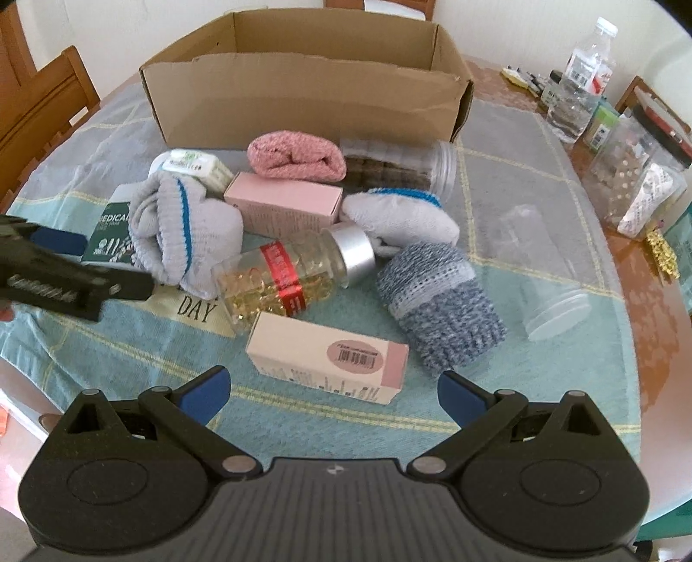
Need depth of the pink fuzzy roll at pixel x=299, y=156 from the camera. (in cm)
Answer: 19.4
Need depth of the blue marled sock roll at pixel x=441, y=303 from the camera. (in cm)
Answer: 16.5
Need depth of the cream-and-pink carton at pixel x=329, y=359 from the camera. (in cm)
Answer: 14.6
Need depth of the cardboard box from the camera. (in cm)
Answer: 22.1
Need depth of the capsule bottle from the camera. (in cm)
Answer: 16.5
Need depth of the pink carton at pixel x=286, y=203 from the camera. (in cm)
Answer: 19.5
